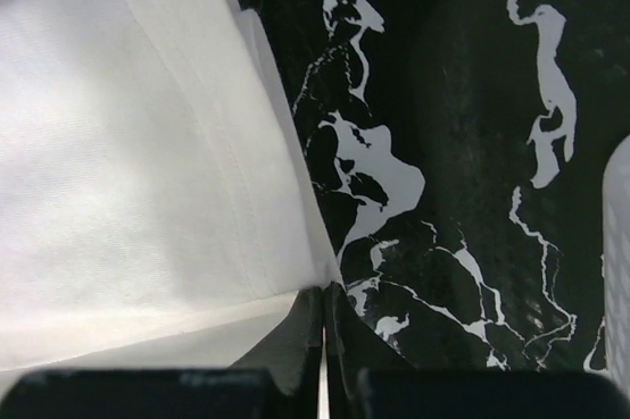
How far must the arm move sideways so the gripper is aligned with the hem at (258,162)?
left: 1.9 cm
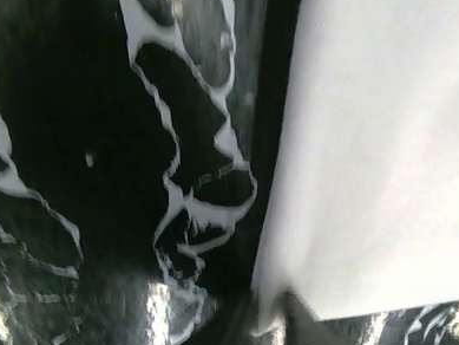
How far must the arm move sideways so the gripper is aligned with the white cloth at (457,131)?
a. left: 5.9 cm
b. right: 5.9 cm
b.
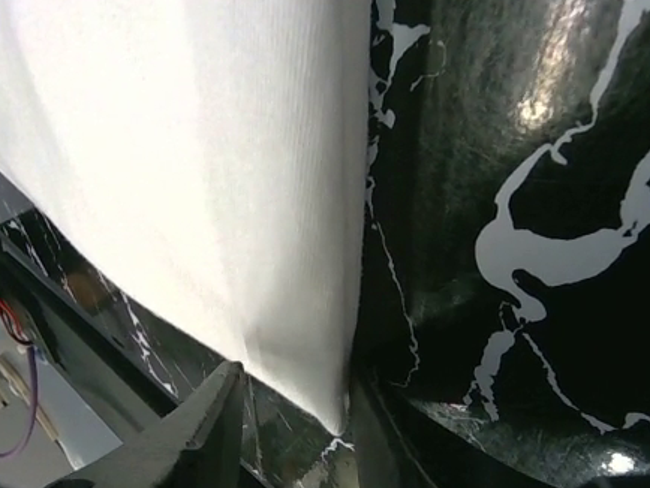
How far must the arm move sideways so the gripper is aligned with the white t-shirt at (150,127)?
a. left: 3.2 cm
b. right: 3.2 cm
a.
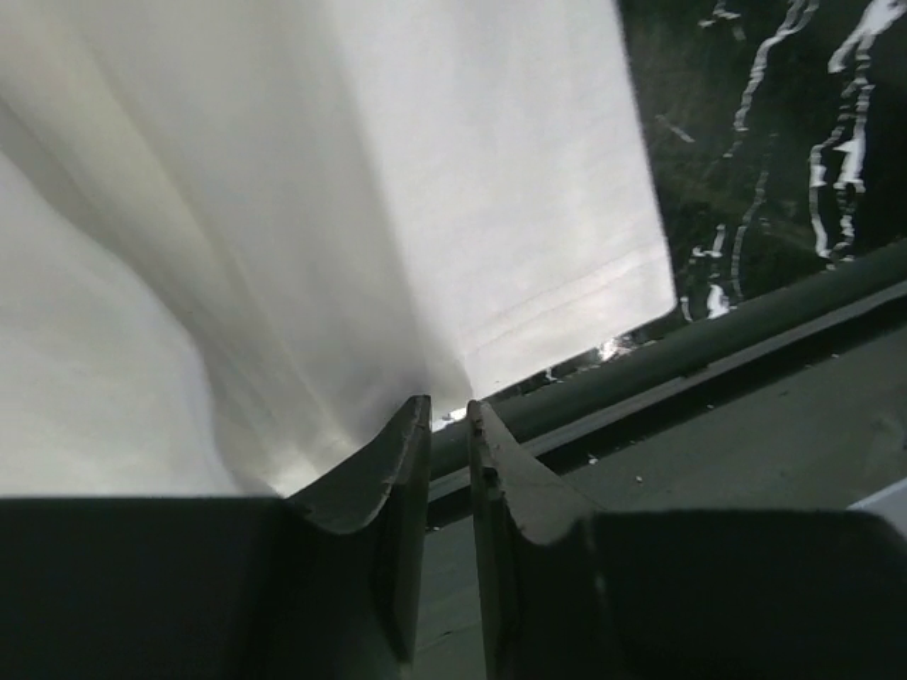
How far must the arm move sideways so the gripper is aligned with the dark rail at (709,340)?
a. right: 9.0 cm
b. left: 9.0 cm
a.
